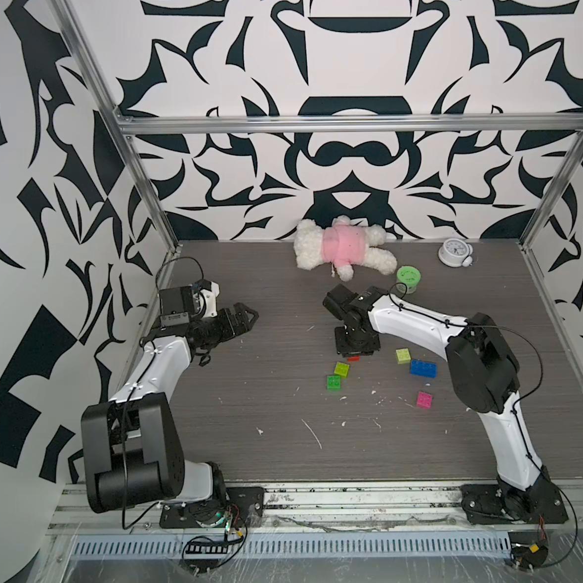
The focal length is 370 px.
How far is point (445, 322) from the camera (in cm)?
59.5
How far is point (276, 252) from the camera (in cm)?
125.3
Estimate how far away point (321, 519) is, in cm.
74.4
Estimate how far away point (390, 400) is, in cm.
90.1
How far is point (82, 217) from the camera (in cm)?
83.9
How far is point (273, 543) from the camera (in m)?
0.718
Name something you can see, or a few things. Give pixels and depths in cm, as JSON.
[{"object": "green lego brick", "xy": [334, 381], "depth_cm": 90.9}, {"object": "green lidded jar", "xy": [409, 277], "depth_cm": 107.7}, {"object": "yellow-green lego brick", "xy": [403, 355], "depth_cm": 95.6}, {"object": "pink lego brick", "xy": [425, 399], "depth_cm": 88.0}, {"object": "blue lego brick", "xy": [430, 372], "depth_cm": 92.8}, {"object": "white alarm clock", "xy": [455, 251], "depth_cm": 116.3}]
